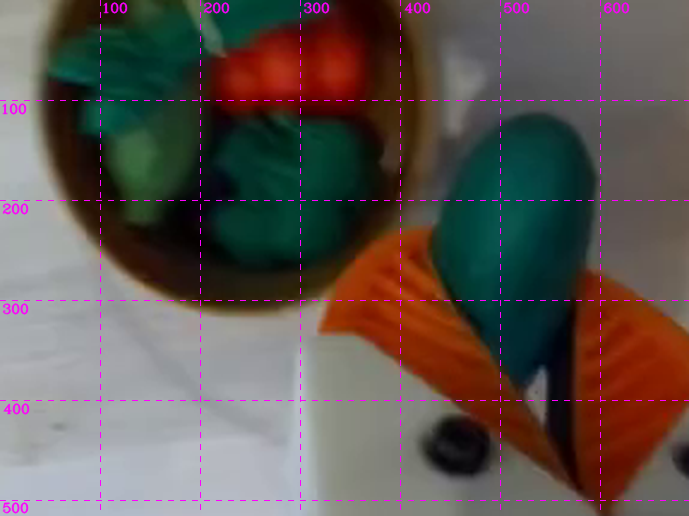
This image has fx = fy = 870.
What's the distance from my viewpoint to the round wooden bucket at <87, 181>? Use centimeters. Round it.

Approximately 31 centimetres.

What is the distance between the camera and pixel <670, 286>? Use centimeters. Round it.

That's 37 centimetres.

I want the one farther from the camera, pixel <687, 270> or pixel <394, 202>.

I think pixel <687, 270>.

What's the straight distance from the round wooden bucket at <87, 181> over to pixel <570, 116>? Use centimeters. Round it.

The distance is about 20 centimetres.

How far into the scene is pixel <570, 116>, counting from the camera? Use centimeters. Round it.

About 37 centimetres from the camera.

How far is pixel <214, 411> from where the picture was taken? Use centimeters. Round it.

Close to 41 centimetres.

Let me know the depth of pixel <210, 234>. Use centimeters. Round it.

Roughly 34 centimetres from the viewpoint.

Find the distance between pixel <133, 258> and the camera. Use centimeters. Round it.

Close to 31 centimetres.

